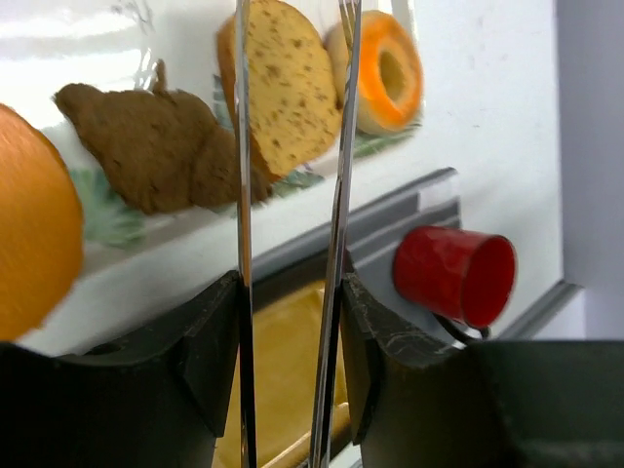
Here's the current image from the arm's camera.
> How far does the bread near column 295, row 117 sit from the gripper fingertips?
Approximately 6.3 inches.
